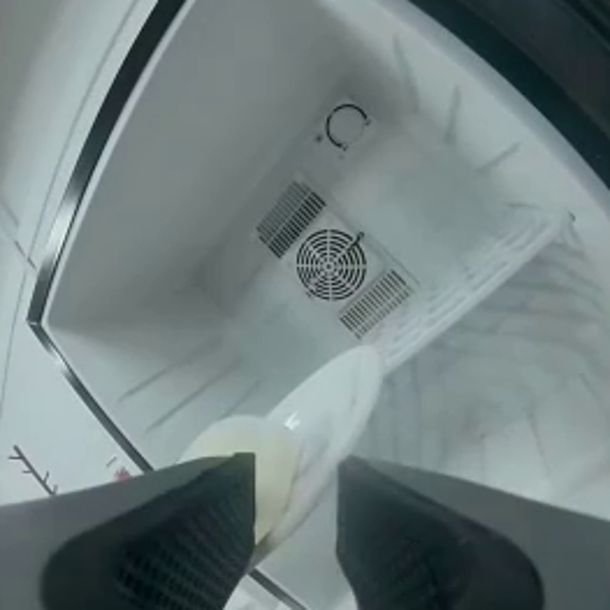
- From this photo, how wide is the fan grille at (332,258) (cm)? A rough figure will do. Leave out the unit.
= 8
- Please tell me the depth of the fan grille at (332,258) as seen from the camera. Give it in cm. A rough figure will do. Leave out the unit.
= 39
